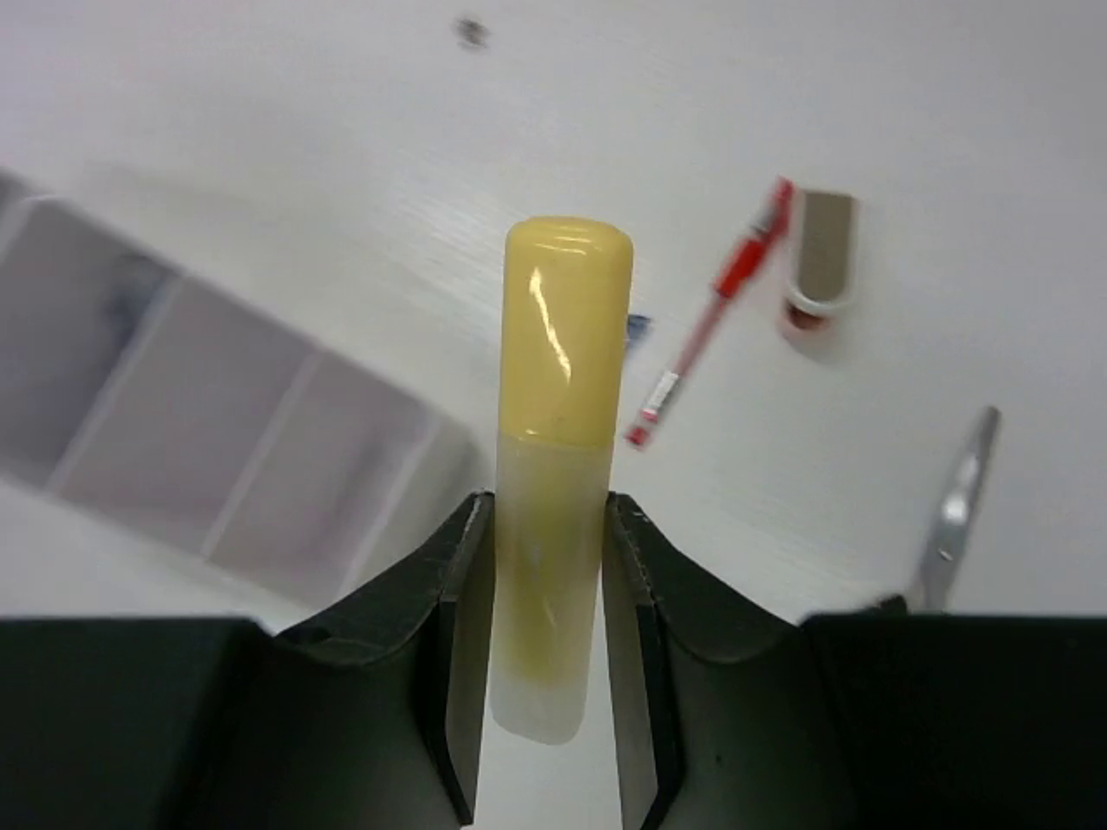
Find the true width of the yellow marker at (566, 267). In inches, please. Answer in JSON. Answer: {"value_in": 0.8}
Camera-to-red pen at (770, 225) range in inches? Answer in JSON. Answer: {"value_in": 12.8}
